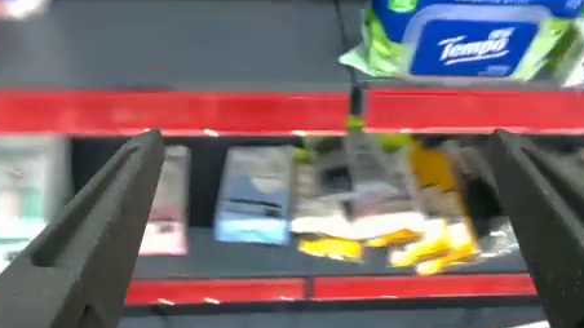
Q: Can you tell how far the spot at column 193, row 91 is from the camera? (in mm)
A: approximately 365 millimeters
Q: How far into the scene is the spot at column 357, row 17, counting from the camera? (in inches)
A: approximately 17.6 inches
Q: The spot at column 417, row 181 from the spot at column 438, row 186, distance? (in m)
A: approximately 0.038 meters
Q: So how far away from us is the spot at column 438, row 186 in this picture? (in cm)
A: approximately 76.1 centimeters
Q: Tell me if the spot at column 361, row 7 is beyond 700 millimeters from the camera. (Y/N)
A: N
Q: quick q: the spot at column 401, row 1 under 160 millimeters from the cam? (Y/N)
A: N
